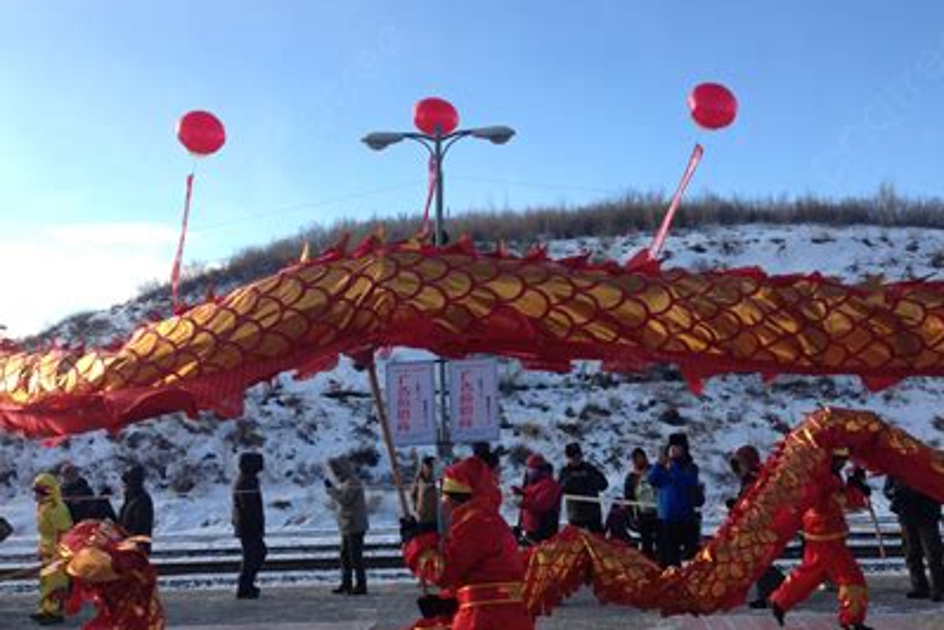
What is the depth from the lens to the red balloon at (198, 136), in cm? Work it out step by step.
Edges: (176, 133), (226, 133)
Real size across the line of sight ~ 26.9 cm
Apparent size = 226 - 176 = 50 px
Focal length ~ 1040 px
Distance from the camera = focal length * real size / apparent size = 1040 * 26.9 / 50 = 559.5 cm
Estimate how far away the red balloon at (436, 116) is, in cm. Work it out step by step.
Edges: (413, 117), (459, 117)
Real size across the line of sight ~ 35.7 cm
Apparent size = 459 - 413 = 46 px
Distance from the camera = focal length * real size / apparent size = 1040 * 35.7 / 46 = 807.1 cm
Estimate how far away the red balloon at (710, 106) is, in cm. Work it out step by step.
Edges: (688, 105), (738, 105)
Real size across the line of sight ~ 25.7 cm
Apparent size = 738 - 688 = 50 px
Distance from the camera = focal length * real size / apparent size = 1040 * 25.7 / 50 = 534.6 cm
